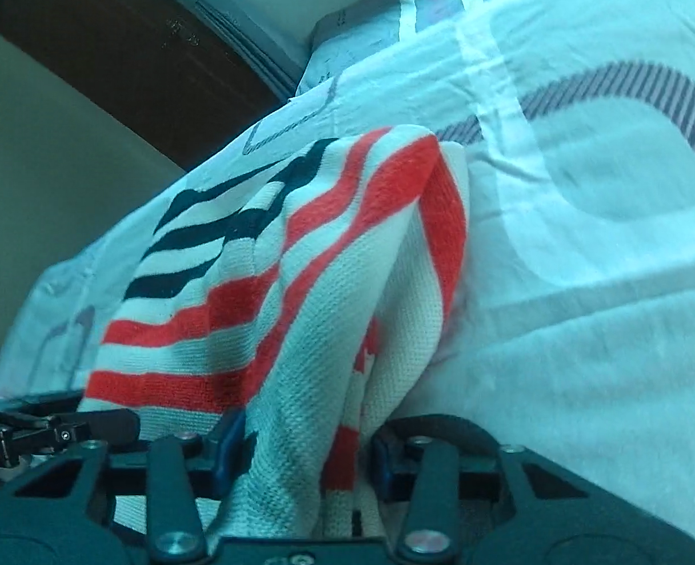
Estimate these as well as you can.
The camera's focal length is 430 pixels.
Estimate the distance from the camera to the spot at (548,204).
From the lens, the spot at (548,204) is about 159 mm away.
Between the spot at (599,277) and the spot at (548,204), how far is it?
A straight line from the spot at (548,204) to the spot at (599,277) would be 41 mm long.
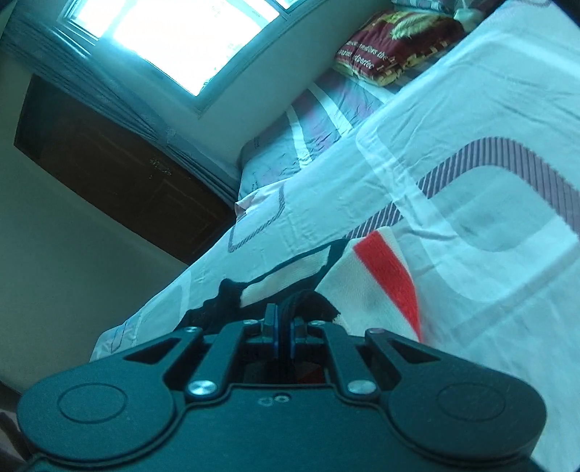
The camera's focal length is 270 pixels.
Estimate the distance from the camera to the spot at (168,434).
From the lens, the spot at (168,434) is about 42 mm away.
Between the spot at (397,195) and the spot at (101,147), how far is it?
A straight line from the spot at (101,147) to the spot at (397,195) would be 2031 mm long.
